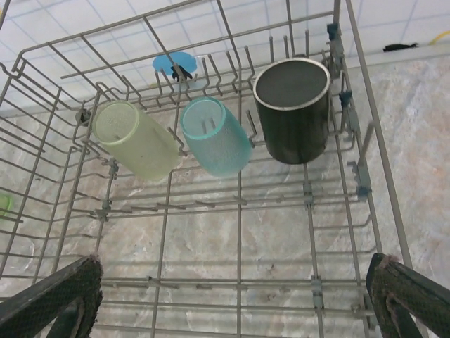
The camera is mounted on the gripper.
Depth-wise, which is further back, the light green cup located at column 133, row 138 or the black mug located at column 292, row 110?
It's the light green cup.

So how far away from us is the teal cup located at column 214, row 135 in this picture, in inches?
It's roughly 11.9 inches from the lens.

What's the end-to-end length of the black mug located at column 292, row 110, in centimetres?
My estimate is 12.4 centimetres.

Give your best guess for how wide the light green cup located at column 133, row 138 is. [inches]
I'd say 2.7 inches.

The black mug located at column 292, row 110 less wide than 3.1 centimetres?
no

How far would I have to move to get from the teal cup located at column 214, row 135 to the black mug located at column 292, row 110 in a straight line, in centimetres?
Looks like 8.6 centimetres.

